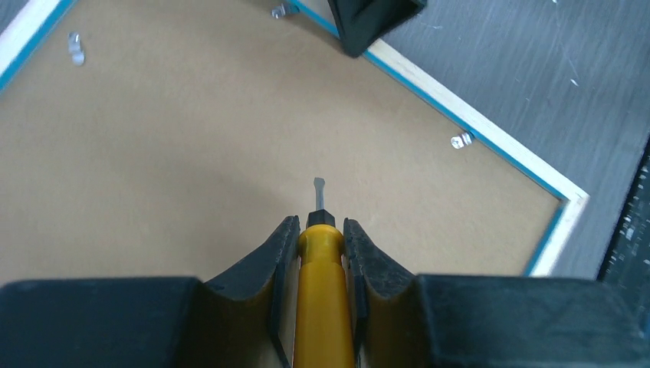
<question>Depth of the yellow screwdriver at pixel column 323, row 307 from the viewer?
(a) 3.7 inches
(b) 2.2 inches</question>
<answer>(a)</answer>
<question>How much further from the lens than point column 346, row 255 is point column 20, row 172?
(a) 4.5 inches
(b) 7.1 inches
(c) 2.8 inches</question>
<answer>(a)</answer>
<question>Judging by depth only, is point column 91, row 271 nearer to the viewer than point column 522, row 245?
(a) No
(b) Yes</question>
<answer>(b)</answer>
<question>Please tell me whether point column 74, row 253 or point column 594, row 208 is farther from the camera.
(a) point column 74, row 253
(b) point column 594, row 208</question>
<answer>(b)</answer>
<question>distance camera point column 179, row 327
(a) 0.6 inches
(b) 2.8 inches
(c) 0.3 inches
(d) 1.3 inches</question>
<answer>(d)</answer>
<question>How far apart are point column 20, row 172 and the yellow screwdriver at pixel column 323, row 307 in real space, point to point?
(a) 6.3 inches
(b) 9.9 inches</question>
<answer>(b)</answer>
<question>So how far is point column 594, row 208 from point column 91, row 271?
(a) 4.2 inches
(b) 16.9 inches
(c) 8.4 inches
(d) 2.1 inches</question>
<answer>(b)</answer>
